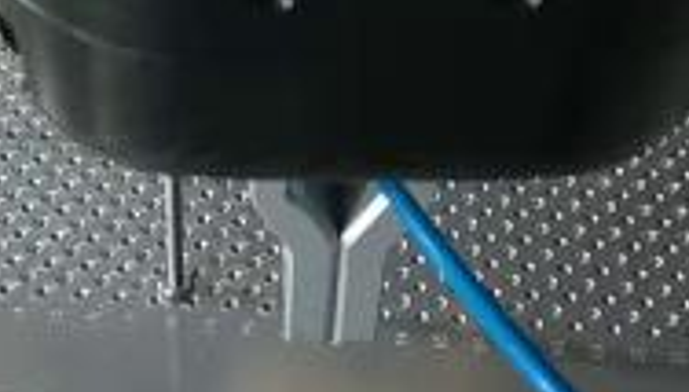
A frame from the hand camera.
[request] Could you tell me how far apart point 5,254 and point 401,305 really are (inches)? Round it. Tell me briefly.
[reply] Point 5,254 and point 401,305 are 8 inches apart.
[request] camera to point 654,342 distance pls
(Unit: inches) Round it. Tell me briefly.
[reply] Seen from the camera, point 654,342 lies at a depth of 23 inches.
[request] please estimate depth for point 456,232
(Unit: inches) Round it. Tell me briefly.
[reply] From the lens, point 456,232 is about 25 inches away.
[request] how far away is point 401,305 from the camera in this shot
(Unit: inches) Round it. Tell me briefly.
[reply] The camera is separated from point 401,305 by 23 inches.
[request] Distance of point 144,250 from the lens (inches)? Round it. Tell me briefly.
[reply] Point 144,250 has a depth from the camera of 24 inches.
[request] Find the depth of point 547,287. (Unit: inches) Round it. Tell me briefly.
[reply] The estimated depth of point 547,287 from the camera is 24 inches.
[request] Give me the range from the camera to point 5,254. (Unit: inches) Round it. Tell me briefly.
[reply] Along the camera's viewing axis, point 5,254 is 23 inches out.
